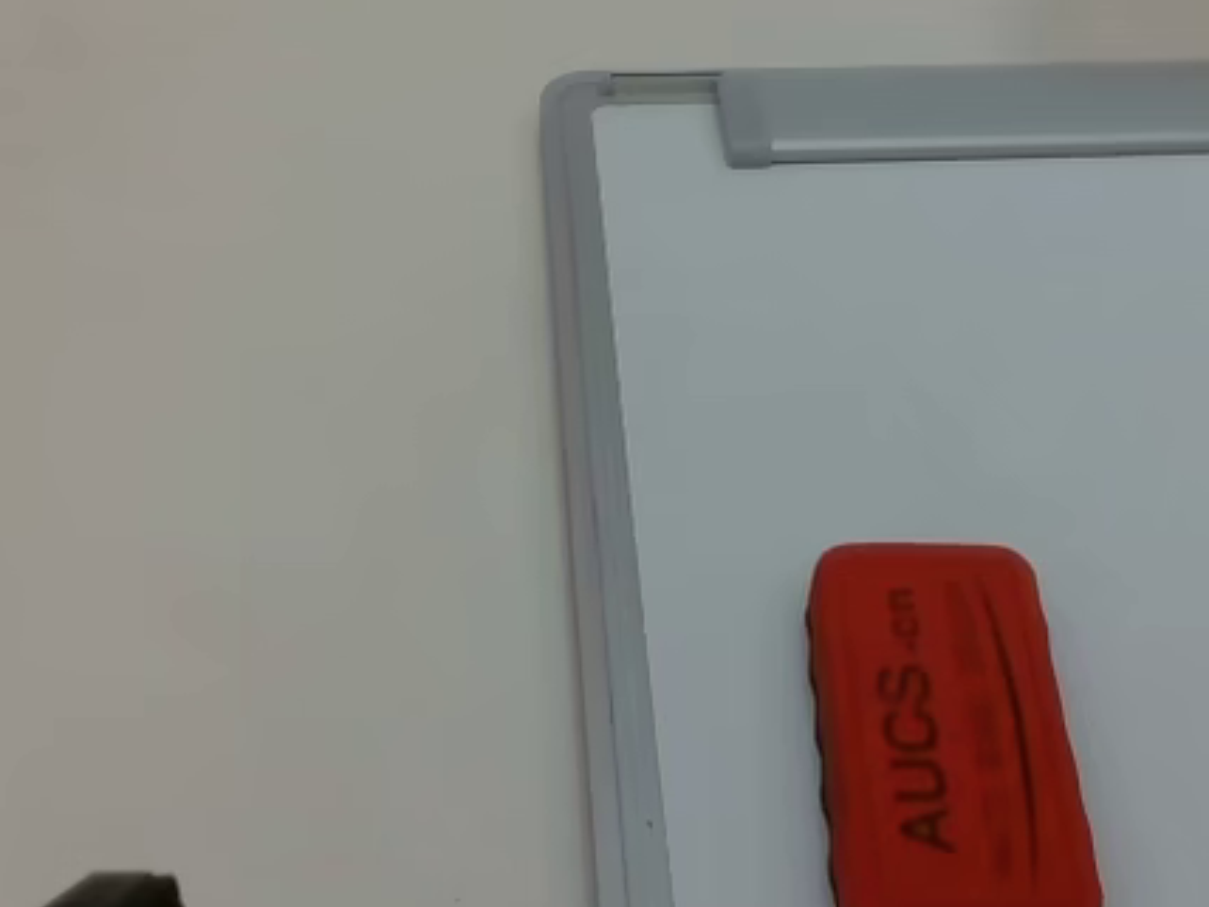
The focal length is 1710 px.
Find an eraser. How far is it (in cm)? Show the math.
Position in the image: (964, 874)
Edge pixels: (823, 772), (1068, 748)
Size in the image = √((1068 − 823)² + (772 − 748)²) = 246 px
Actual size ≈ 5.8 cm
Distance from the camera = focal length × actual size / size in the image = 1710 × 5.8 / 246 = 40.3 cm
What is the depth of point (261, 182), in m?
0.551
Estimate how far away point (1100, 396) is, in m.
0.509
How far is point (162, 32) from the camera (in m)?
0.598
